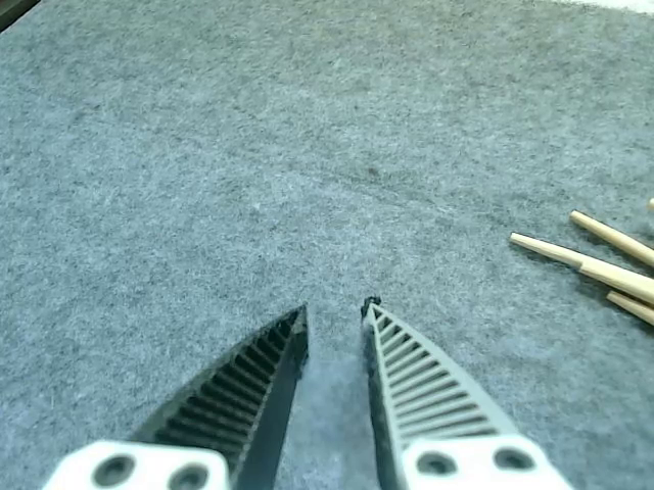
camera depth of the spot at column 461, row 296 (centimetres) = 19
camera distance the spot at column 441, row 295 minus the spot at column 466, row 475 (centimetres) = 12
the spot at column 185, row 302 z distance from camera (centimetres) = 21
